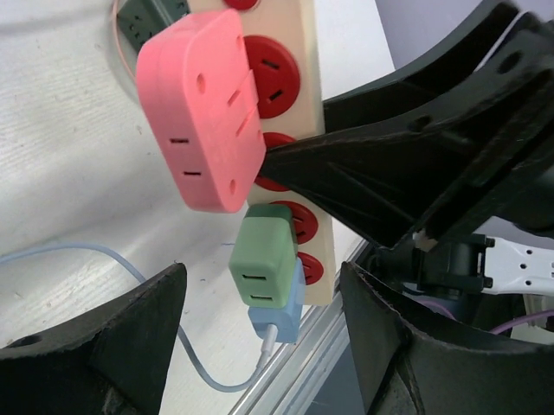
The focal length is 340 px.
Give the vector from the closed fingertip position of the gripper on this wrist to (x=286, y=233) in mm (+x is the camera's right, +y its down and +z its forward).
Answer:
(10, -12, 35)

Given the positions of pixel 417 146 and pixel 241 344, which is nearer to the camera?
pixel 417 146

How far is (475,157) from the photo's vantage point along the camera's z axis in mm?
121

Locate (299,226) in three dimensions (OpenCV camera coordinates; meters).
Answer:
(0.010, 0.010, 0.200)

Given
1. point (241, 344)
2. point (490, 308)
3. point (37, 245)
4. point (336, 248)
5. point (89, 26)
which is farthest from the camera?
point (490, 308)

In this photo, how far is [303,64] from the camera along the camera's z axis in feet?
0.460

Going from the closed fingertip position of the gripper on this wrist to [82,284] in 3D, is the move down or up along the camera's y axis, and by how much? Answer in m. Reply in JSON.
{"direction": "down", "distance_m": 0.029}

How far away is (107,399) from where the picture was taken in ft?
0.251

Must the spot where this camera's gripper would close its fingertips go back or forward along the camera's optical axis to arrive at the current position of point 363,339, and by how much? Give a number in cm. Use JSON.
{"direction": "back", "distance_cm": 3.7}

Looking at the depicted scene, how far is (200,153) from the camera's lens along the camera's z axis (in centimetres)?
10.7

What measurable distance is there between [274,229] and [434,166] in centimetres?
8.3

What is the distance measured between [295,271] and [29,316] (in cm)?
17.8

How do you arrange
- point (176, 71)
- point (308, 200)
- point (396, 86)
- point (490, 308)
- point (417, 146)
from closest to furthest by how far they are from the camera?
1. point (176, 71)
2. point (417, 146)
3. point (396, 86)
4. point (308, 200)
5. point (490, 308)

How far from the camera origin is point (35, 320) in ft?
0.728

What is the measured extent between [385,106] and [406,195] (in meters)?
0.051

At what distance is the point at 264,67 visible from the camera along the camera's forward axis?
0.140 meters

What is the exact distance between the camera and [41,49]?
0.743ft

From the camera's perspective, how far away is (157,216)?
0.921 feet

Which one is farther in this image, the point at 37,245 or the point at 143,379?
the point at 37,245

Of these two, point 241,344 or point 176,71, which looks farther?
point 241,344

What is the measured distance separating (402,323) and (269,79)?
0.109m

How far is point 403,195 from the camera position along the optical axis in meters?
0.153

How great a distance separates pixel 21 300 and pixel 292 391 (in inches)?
11.35

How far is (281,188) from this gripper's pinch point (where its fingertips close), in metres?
0.051

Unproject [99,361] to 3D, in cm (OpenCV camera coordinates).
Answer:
(-4.0, 3.3, 7.3)

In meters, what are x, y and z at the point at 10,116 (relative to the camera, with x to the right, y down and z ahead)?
(-0.175, -0.061, 0.215)

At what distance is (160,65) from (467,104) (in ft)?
0.323
